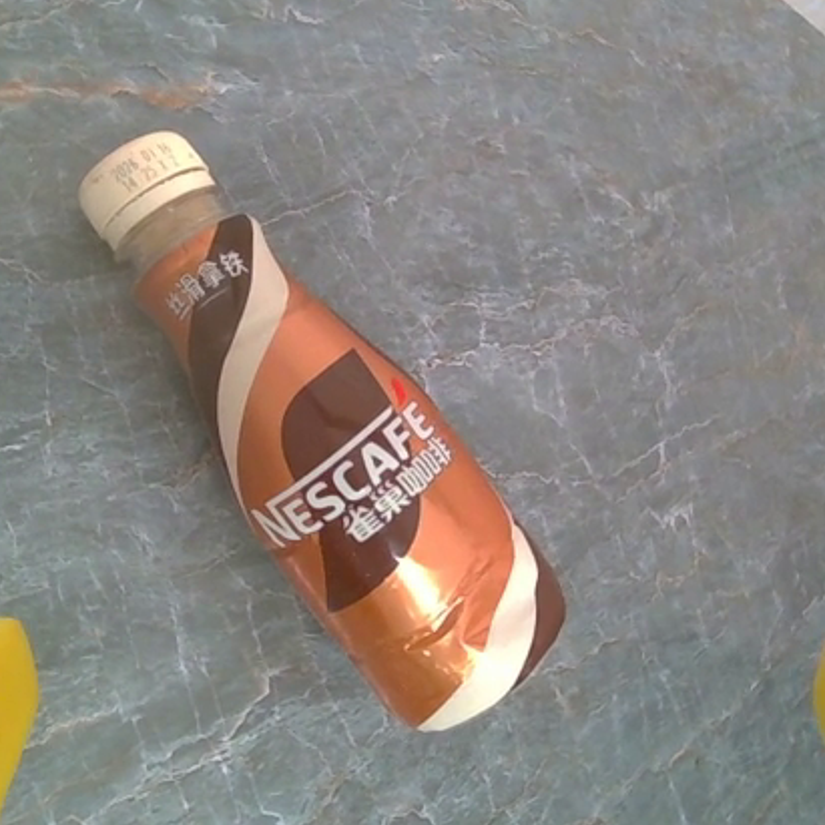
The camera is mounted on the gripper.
**Suppose the picture is spun 180°: on which side of the brown Nescafe bottle seen at (x=372, y=504) does the cream cap seen at (x=157, y=167) land, left or right?**
right

**If this image is rotated 90 degrees counterclockwise, would the cream cap seen at (x=157, y=167) end up below or above the gripper?**
below

